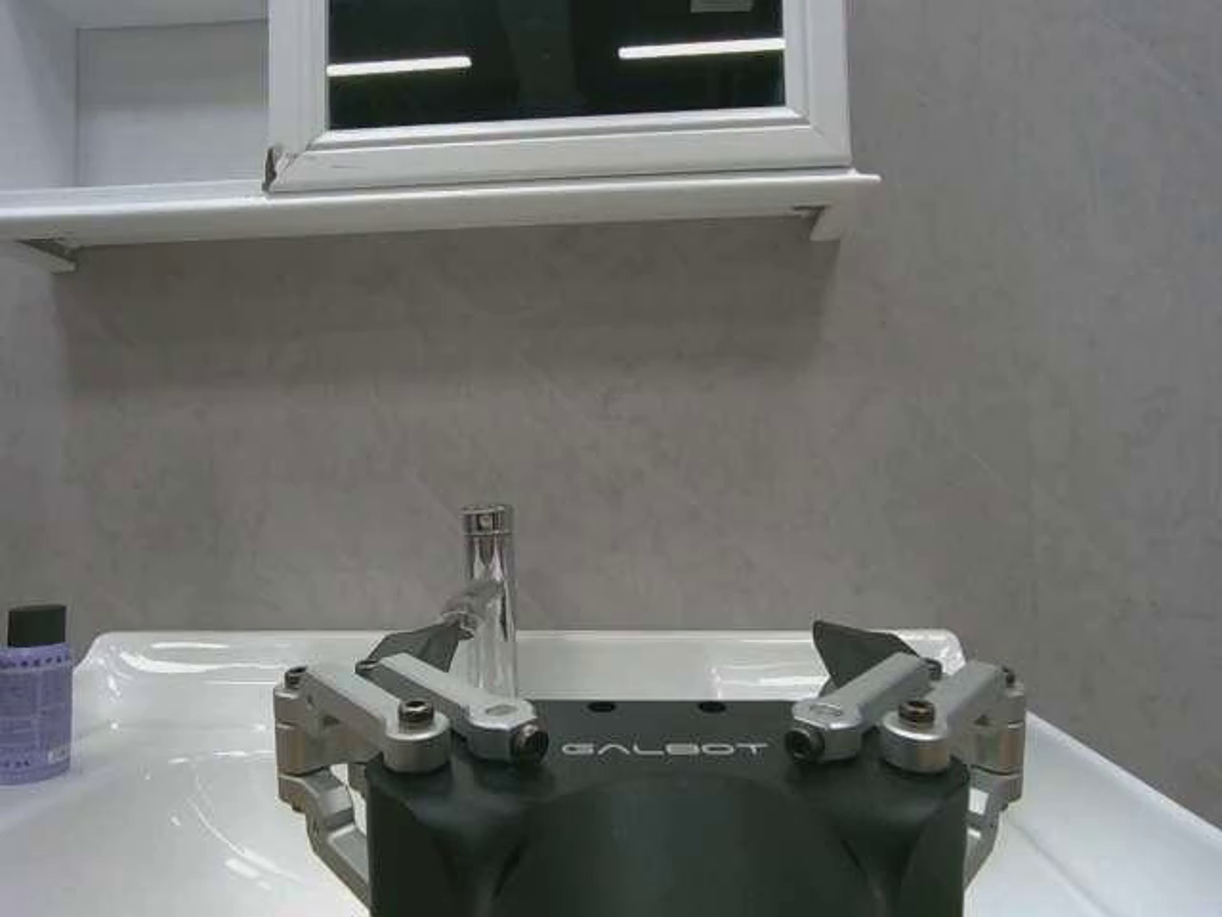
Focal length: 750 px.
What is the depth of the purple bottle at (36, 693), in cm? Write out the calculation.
Actual span: about 12.2 cm
Endpoints: (36, 606), (36, 780)
Apparent span = 780 - 606 = 174 px
Depth = focal length * actual span / apparent span = 750 * 12.2 / 174 = 52.6 cm
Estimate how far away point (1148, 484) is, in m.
0.666
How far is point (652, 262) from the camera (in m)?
0.704
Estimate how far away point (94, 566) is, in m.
0.737
